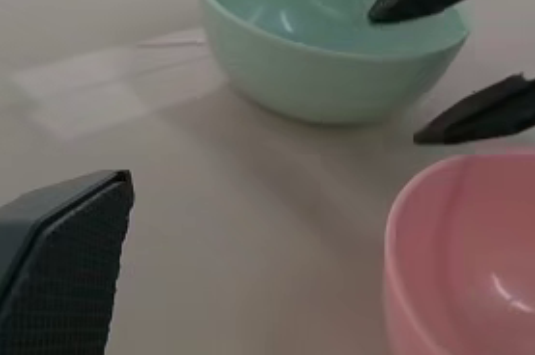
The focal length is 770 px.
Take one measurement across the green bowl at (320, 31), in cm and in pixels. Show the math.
True size ~ 12.2 cm
Endpoints: (205, 31), (468, 31)
Size in pixels = 468 - 205 = 263 px
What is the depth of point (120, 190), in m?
0.098
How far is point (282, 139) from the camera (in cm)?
34.3
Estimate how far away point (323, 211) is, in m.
0.308
